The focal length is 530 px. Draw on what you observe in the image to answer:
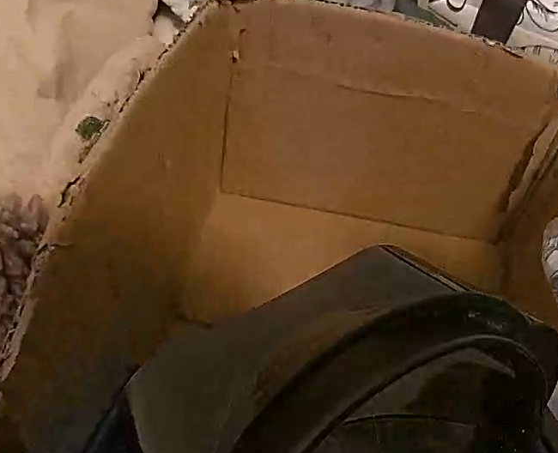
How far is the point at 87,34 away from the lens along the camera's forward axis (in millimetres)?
395

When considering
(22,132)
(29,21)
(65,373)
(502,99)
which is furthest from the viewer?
(29,21)

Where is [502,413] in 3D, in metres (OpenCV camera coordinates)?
(0.040, 0.034, 0.085)

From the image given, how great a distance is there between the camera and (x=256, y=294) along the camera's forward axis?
311 millimetres

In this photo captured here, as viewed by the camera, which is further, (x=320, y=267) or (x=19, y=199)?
(x=320, y=267)

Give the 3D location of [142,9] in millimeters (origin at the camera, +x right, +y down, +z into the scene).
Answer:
(-135, -210, 472)

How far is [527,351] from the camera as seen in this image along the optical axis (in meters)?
0.076

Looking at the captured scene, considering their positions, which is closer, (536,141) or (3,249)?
(3,249)

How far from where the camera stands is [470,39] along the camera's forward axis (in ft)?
0.834

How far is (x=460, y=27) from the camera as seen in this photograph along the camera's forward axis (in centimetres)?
45.0

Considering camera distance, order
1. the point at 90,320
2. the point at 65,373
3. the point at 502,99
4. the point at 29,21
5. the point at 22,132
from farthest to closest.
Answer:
the point at 29,21
the point at 22,132
the point at 502,99
the point at 90,320
the point at 65,373

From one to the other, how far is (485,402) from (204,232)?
26.7cm

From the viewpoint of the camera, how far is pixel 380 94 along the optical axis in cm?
28.6

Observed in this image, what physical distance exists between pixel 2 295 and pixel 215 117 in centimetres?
17.7

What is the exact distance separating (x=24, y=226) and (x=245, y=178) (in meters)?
0.209

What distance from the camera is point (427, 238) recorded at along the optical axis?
1.159ft

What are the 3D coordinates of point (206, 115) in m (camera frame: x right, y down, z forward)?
(-0.039, -0.059, 0.278)

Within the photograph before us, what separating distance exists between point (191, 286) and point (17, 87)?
0.599ft

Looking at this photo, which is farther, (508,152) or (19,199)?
(508,152)

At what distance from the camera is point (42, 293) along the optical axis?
0.130 m

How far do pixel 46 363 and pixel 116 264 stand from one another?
61 millimetres

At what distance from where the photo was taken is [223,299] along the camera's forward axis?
30.7 centimetres

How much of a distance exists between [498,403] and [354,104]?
0.233 meters
